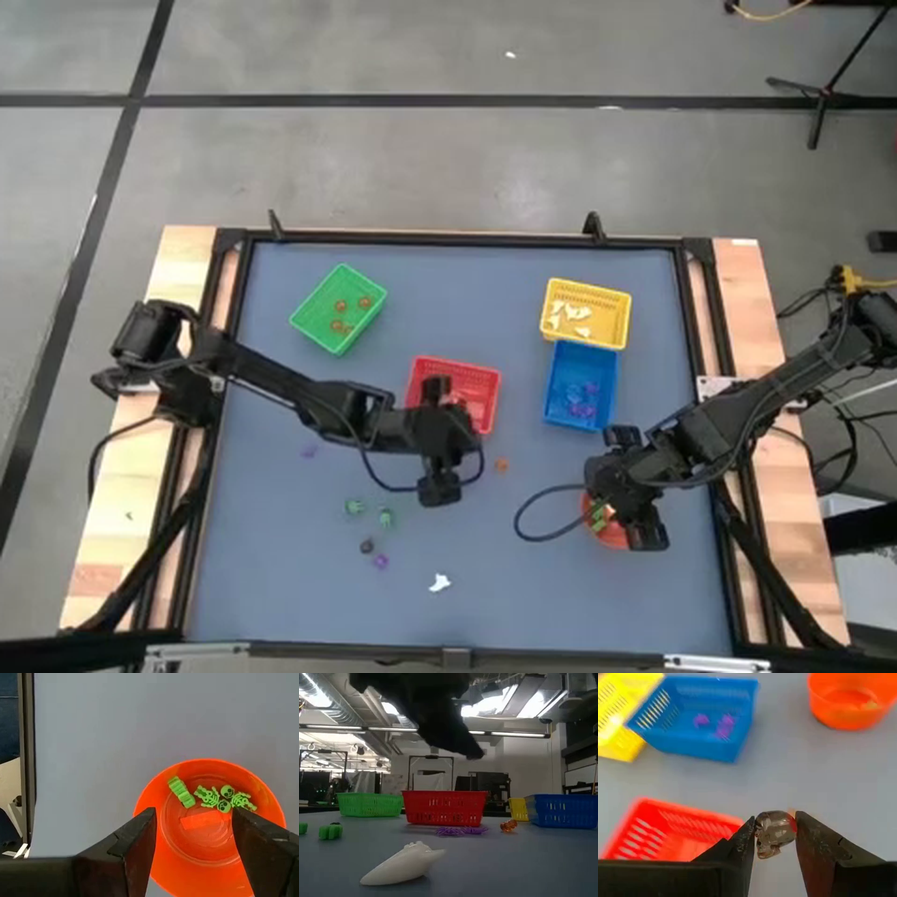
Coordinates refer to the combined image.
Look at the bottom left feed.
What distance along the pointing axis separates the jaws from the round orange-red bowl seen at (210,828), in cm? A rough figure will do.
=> 7 cm forward.
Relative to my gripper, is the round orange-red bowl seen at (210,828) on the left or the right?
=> I'd say right.
